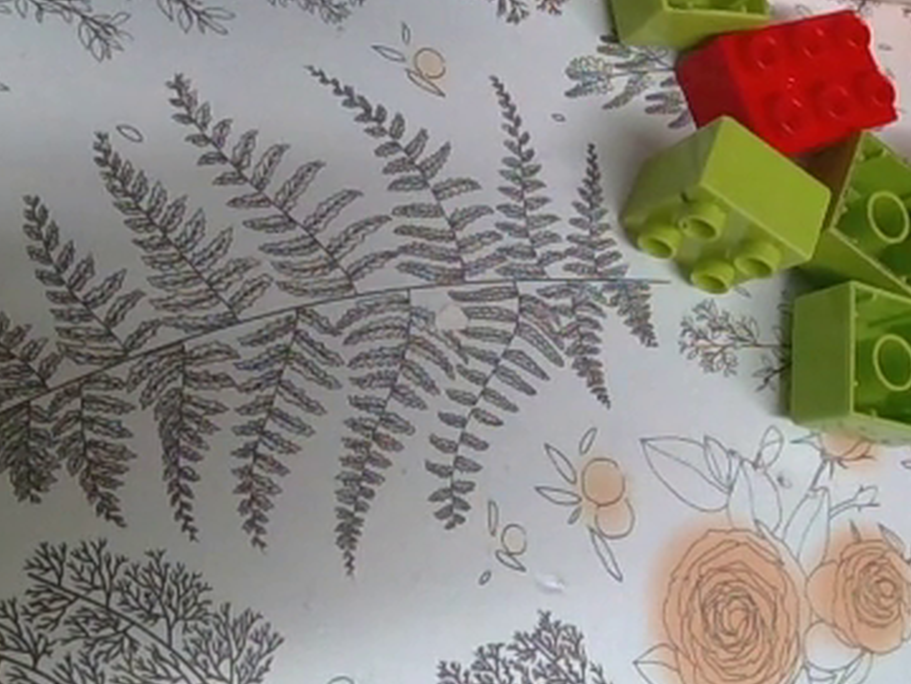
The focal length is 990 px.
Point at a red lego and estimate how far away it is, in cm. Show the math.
Location: (803, 82)
Edges: (688, 109), (879, 70)
Apparent size = √((879 − 688)² + (109 − 70)²) = 195 px
Real size ≈ 5.0 cm
Depth = focal length × real size ÷ apparent size = 990 × 5.0 ÷ 195 = 25.4 cm
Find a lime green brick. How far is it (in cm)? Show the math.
Location: (725, 209)
Edges: (651, 158), (795, 262)
Apparent size = √((795 − 651)² + (262 − 158)²) = 178 px
Real size ≈ 4.0 cm
Depth = focal length × real size ÷ apparent size = 990 × 4.0 ÷ 178 = 22.2 cm
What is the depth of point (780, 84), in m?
0.24
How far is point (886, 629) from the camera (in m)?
0.23
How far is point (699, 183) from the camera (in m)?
0.20
